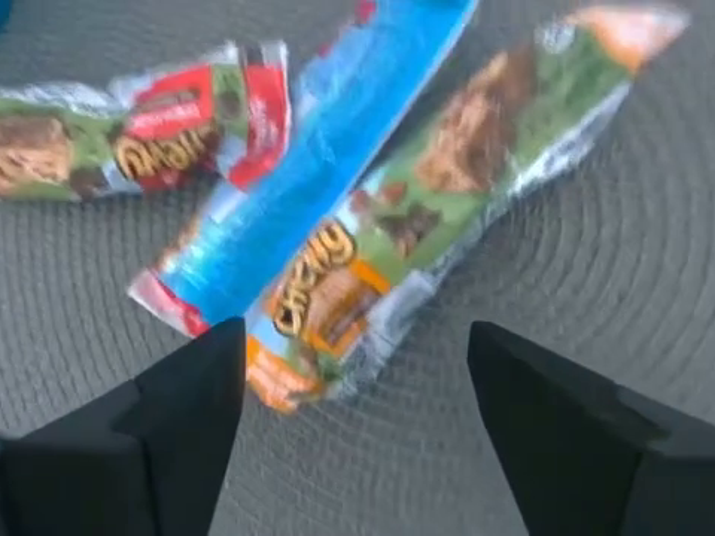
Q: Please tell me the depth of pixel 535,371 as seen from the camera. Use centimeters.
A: 8.2 centimetres.
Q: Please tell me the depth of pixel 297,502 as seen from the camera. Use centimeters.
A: 14.9 centimetres.
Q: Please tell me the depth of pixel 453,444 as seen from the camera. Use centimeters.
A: 14.4 centimetres.
